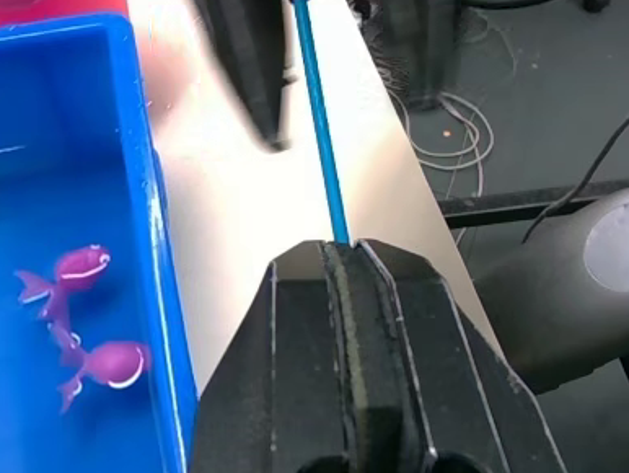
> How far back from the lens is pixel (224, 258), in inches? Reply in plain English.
Pixel (224, 258) sits 10.8 in from the camera.
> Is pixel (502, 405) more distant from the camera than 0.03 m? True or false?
True.
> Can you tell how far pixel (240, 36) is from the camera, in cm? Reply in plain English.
Measured from the camera, pixel (240, 36) is 13.7 cm away.
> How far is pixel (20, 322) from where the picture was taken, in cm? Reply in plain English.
The estimated depth of pixel (20, 322) from the camera is 24.8 cm.
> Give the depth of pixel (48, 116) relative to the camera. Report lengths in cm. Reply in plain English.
Measured from the camera, pixel (48, 116) is 27.0 cm away.
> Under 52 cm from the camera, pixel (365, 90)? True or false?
True.
